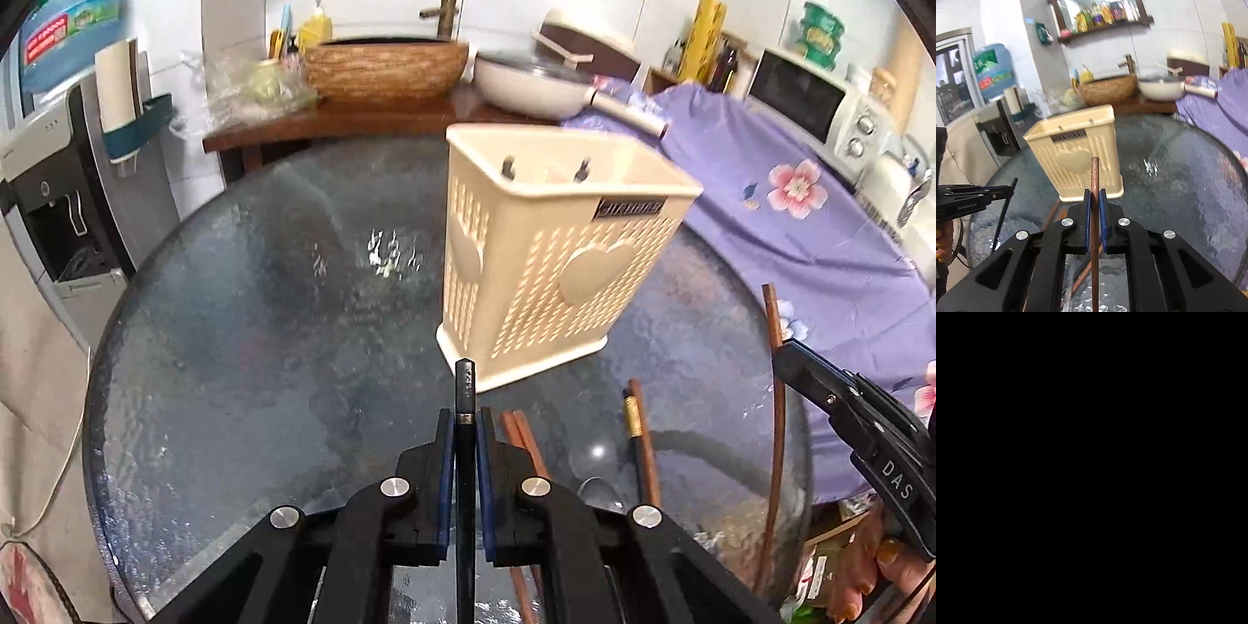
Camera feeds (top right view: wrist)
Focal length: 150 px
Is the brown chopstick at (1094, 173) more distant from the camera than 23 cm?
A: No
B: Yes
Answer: A
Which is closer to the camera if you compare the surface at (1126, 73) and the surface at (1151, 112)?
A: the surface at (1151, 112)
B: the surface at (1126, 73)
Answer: A
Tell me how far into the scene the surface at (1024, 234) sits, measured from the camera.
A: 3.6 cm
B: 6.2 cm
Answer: B
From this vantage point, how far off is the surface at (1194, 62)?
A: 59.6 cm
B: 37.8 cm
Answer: A
